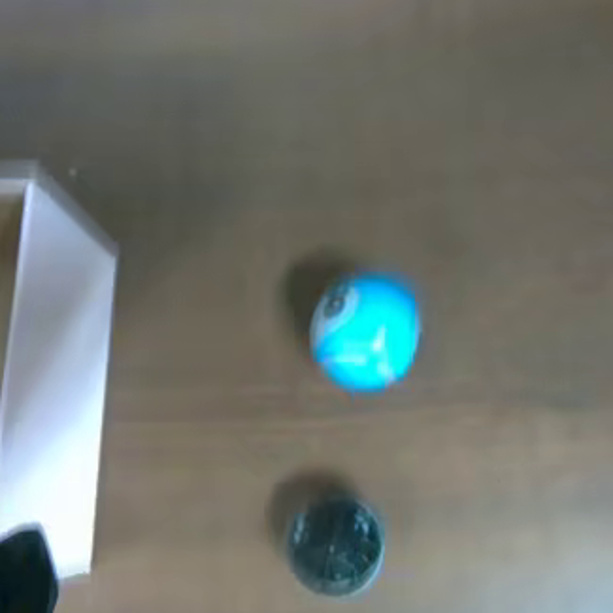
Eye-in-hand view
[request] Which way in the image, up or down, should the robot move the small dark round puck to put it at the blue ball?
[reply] up
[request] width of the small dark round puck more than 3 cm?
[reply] Yes.
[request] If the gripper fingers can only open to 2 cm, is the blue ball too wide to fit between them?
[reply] Yes.
